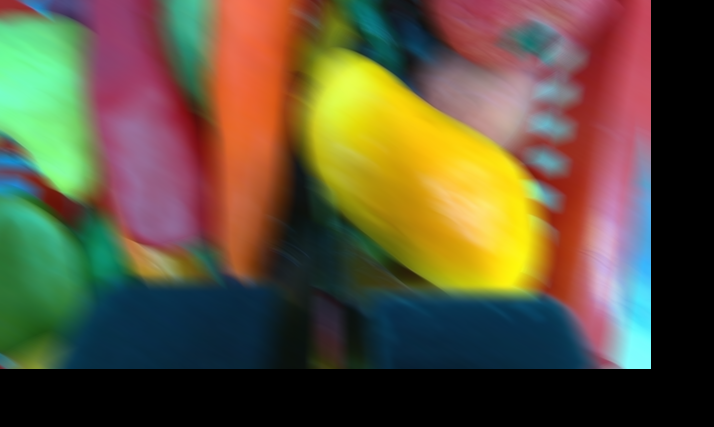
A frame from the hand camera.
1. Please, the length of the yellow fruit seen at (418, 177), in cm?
10.8
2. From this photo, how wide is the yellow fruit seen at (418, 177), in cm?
5.6
